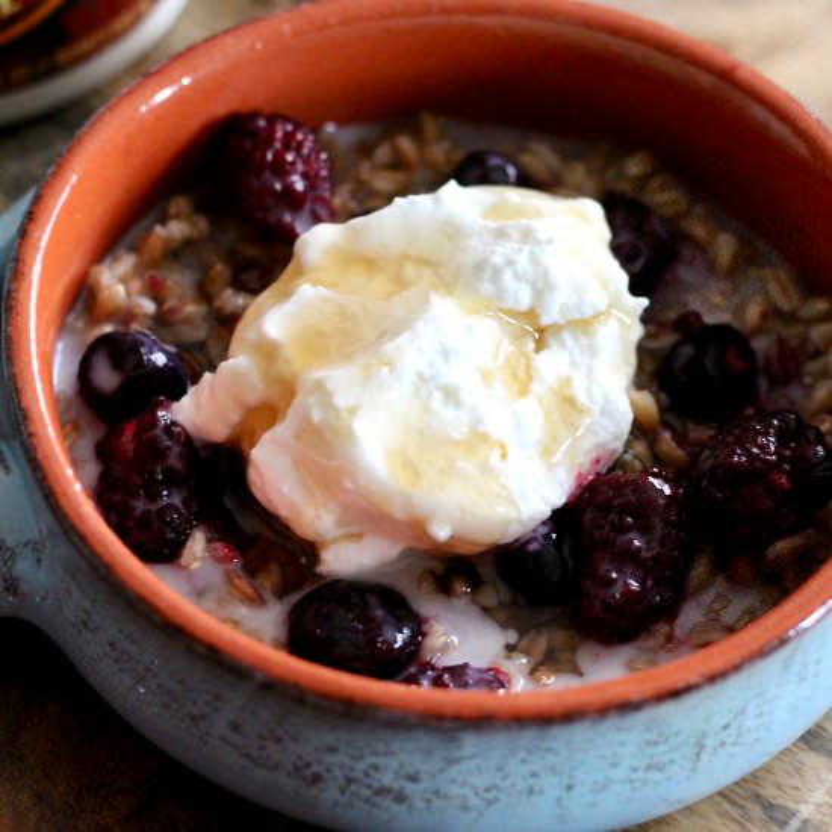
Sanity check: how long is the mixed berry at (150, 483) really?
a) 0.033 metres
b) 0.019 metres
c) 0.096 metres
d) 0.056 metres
b
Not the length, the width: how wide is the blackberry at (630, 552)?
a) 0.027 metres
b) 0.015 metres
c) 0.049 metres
b
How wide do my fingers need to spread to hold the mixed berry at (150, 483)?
0.013 metres
